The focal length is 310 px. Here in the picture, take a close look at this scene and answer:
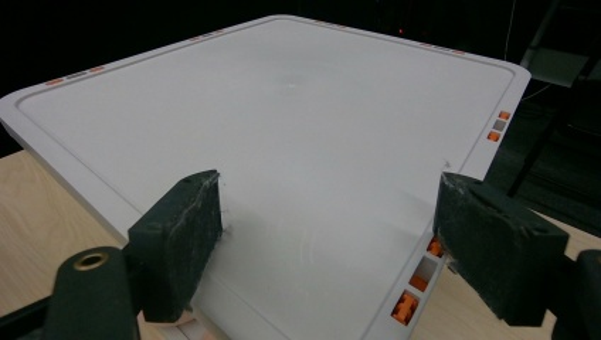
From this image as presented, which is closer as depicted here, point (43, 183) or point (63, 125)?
point (63, 125)

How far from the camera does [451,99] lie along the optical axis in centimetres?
18.9

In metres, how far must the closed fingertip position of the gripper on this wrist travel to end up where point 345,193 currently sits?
0.008

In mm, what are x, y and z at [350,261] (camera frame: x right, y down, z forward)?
(16, 29, 97)

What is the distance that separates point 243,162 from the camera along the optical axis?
13.3 cm

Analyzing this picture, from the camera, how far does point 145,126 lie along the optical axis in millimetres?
161

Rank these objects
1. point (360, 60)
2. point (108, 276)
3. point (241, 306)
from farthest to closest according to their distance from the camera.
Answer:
point (360, 60) > point (241, 306) > point (108, 276)

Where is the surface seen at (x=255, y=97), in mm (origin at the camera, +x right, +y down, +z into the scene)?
(-27, -44, 189)

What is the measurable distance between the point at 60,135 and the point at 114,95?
0.04 meters

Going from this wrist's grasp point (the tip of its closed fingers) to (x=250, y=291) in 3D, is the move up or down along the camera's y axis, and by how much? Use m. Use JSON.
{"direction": "down", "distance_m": 0.026}

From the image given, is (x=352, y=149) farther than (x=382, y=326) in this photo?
Yes

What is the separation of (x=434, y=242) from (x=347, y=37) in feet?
0.75

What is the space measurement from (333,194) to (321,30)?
225mm

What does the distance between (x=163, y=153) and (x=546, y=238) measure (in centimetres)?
13.6

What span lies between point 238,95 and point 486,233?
155mm

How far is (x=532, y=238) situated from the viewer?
6.0 centimetres

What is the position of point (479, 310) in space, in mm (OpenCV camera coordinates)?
(150, 118, 256)

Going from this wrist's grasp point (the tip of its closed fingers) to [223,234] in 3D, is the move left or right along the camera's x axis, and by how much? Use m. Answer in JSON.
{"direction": "left", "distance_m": 0.032}

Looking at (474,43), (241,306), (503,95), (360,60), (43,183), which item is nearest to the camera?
(241,306)

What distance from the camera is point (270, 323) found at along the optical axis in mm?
74

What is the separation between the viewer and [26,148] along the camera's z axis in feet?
0.49

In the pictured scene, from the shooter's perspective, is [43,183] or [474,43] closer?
[43,183]

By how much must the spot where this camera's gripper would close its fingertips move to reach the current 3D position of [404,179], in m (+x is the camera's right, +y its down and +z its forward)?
(0.033, -0.003, 0.011)

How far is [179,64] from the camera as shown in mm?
223

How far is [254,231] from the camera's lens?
0.10 metres

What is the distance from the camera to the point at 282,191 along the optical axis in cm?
11.3
